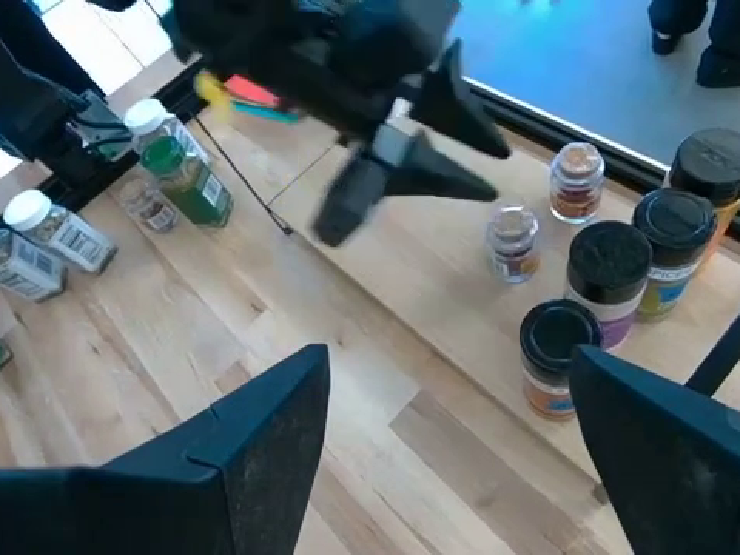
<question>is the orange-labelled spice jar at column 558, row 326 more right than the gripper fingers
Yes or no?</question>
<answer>Yes.</answer>
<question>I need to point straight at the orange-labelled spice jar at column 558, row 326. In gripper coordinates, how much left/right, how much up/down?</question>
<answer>7.3 cm right / 6.4 cm down.</answer>
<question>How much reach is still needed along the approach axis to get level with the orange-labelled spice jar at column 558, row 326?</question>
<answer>15.2 cm.</answer>
